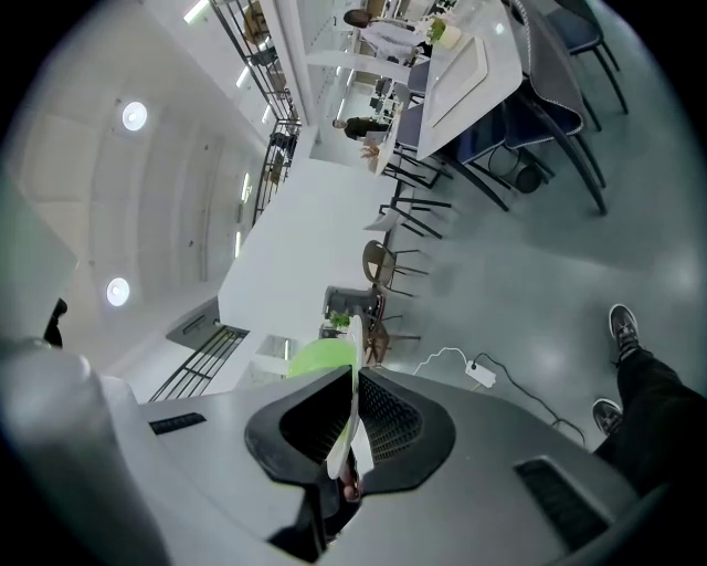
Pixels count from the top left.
Guess how far point (307, 266) is from the lens.
A. 3.21 metres
B. 1.25 metres
C. 2.00 metres
D. 5.16 metres
A
Is the camera closer to point (371, 198) than to point (442, 313)?
A. No
B. Yes
A
What's the range from the camera to point (301, 163)?
A. 1.75 metres
B. 2.75 metres
B
dist point (210, 367) to point (301, 163)?
A. 9.02 metres
B. 18.72 metres
C. 4.35 metres
D. 2.10 metres
C
Give me the range from the camera to point (210, 367).
A. 1.26 metres
B. 2.44 metres
B
Depth to point (344, 249), please.
A. 4.97 metres
B. 3.16 metres
B
Is point (304, 223) in excess of 6.5 metres from the lens?
A. Yes
B. No
B
How much distance lies between point (304, 223) and point (442, 313), point to point?
A. 4.49 metres
B. 2.77 metres
B
